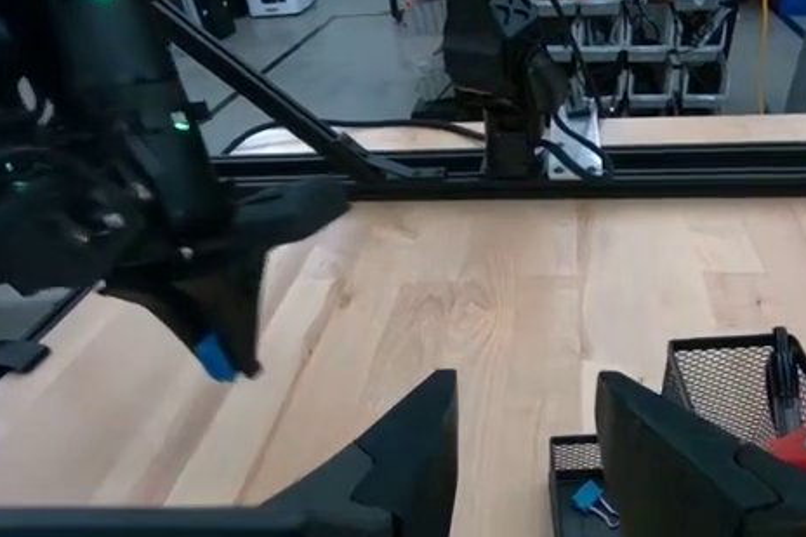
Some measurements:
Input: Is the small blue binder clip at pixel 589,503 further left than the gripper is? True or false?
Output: False
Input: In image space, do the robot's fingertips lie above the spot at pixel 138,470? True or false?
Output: True
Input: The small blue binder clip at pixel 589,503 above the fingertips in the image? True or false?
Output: False
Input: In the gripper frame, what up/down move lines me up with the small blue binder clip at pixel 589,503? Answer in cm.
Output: 14.7 down
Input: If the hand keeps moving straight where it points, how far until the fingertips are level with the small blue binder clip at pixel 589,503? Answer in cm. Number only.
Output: 13.8
